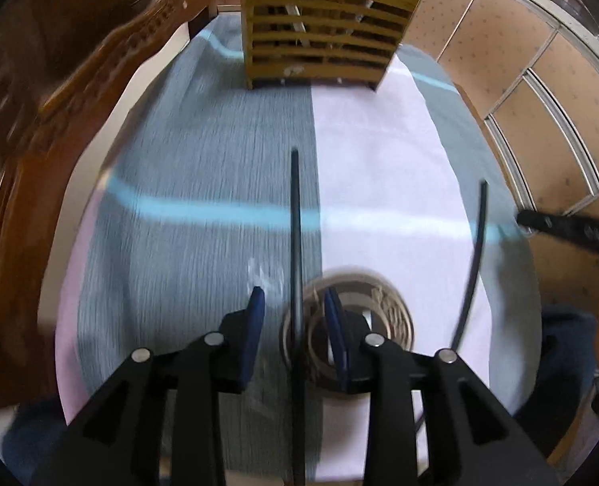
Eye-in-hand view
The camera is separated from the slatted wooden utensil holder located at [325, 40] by 154 mm.
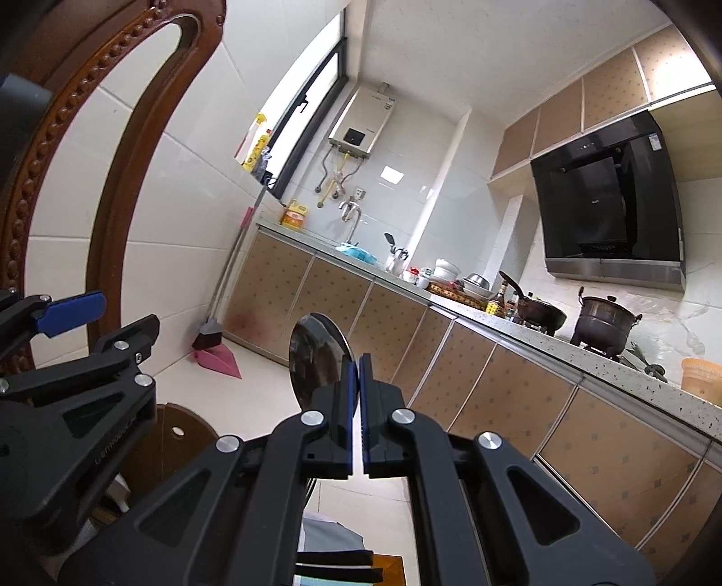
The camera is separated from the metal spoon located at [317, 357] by 131 mm.
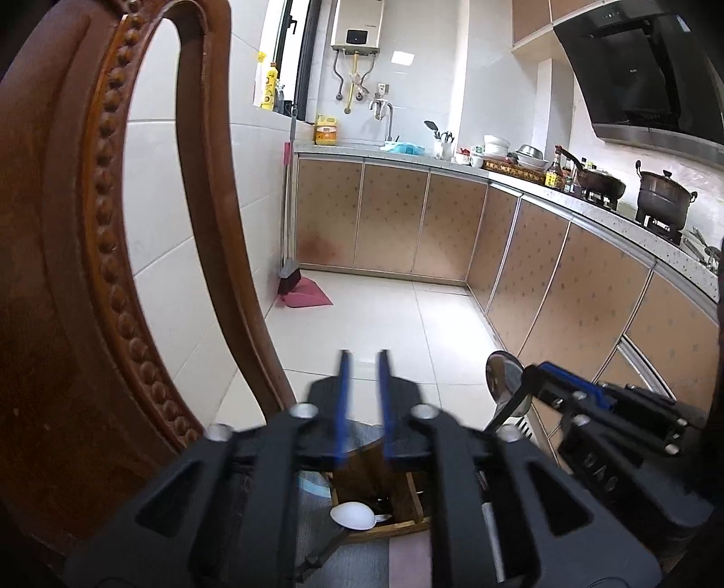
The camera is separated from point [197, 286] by 638 mm.
